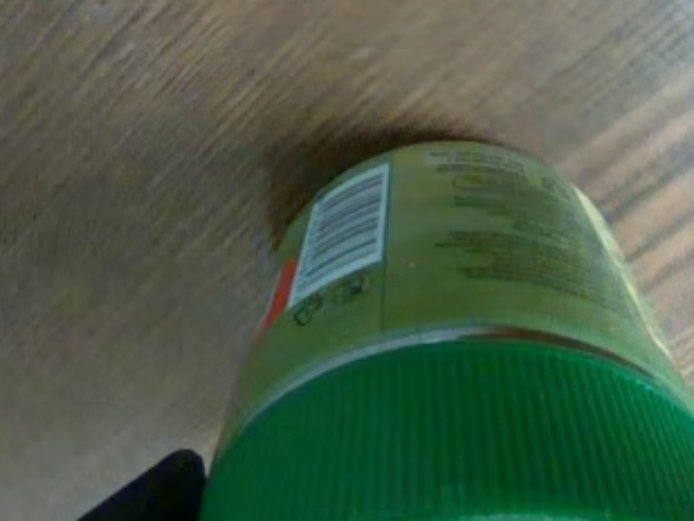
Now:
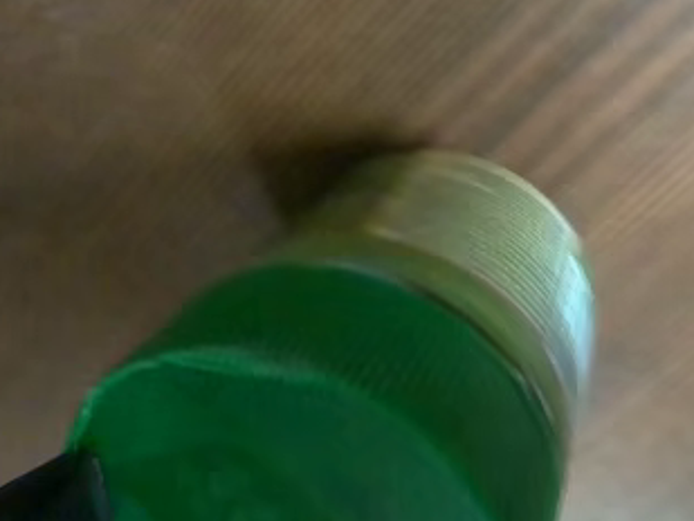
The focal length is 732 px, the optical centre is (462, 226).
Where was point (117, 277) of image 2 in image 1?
[166, 334]
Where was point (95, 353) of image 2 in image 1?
[130, 411]
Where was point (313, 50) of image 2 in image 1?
[420, 107]
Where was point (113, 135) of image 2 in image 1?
[180, 183]
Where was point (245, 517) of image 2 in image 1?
out of view
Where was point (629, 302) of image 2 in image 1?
out of view
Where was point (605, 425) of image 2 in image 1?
out of view
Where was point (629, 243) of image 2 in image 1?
out of view
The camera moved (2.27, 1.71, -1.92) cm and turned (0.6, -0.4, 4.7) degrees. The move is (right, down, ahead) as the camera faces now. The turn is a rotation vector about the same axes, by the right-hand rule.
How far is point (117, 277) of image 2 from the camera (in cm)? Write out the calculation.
In image 1: (166, 334)
Lens distortion: small
Without the rotation = (166, 334) rotated by (-0.6, 0.4, -4.7) degrees = (182, 365)
Disparity in y = 365 - 277 = 88 px
Pixels from centre = 365 - 226 = 139 px
Depth = (focal length × move down - pixels from centre × move ahead) / disparity = (732 × 1.71 - 139 × (-1.92)) / 88 = (1251.72 - (-266.88)) / 88 = 1518.6 / 88 = 17.3 cm
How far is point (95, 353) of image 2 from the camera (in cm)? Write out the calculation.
In image 1: (130, 411)
Lens distortion: small
Without the rotation = (130, 411) rotated by (-0.6, 0.4, -4.7) degrees = (152, 445)
Disparity in y = 445 - 353 = 92 px
Pixels from centre = 445 - 226 = 219 px
Depth = (focal length × move down - pixels from centre × move ahead) / disparity = (732 × 1.71 - 219 × (-1.92)) / 92 = (1251.72 - (-420.48)) / 92 = 1672.2 / 92 = 18.2 cm
